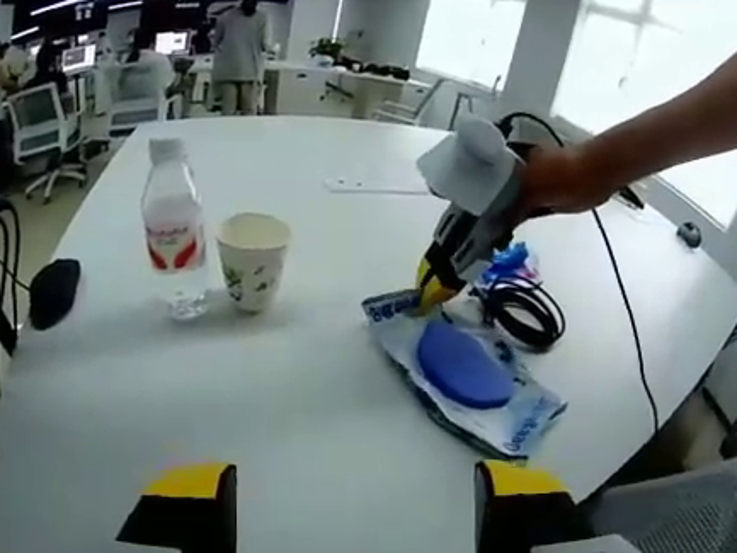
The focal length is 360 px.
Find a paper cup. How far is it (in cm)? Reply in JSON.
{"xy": [261, 259], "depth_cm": 30.2}
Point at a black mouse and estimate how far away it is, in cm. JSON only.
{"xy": [51, 291], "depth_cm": 28.8}
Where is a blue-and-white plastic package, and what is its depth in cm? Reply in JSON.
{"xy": [509, 429], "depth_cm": 28.8}
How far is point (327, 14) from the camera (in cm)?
434.8
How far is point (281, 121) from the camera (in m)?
0.932
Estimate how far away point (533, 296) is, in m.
0.448
